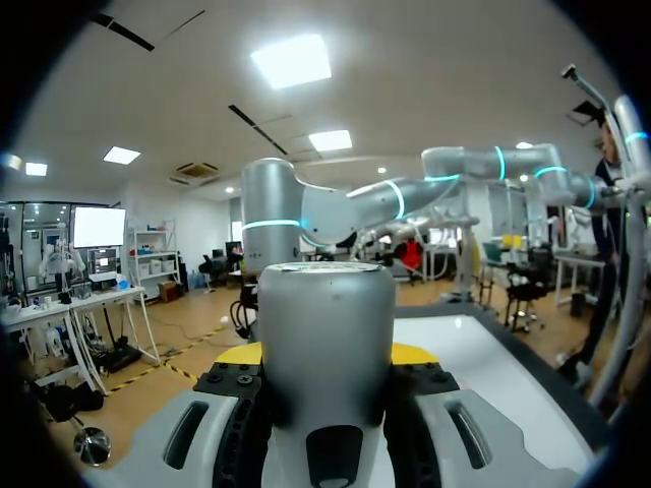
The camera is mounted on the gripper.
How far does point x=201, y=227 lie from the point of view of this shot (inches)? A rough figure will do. 191 inches
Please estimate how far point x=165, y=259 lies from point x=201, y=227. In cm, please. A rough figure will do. 137 centimeters
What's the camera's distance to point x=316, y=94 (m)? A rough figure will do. 1.89 meters
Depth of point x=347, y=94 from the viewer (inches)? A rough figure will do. 75 inches
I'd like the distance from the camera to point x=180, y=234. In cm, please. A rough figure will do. 423 centimeters
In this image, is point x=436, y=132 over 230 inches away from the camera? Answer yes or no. no
